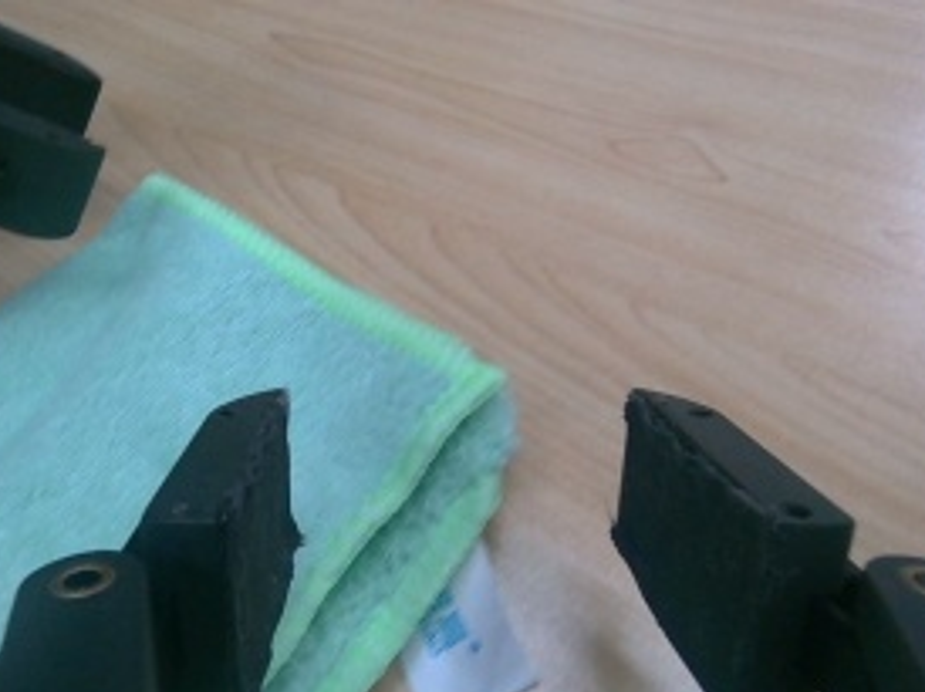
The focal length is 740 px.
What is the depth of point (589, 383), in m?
0.15
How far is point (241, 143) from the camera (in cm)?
21.4
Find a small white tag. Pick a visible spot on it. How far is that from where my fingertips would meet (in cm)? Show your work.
Where the fingertips would meet: pixel (452, 447), depth ≈ 11.2 cm
Small white tag: pixel (467, 666), depth ≈ 12.4 cm
Ahead = object depth − fingertip depth = 12.4 − 11.2 = 1.2 cm
Right of the fingertips ≈ 0.4 cm
Down from the fingertips ≈ 3.8 cm
Straight-line distance = √(ahead² + right² + down²) = √(1.2² + 0.4² + 3.8²) = 4.0 cm
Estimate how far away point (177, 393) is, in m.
0.15
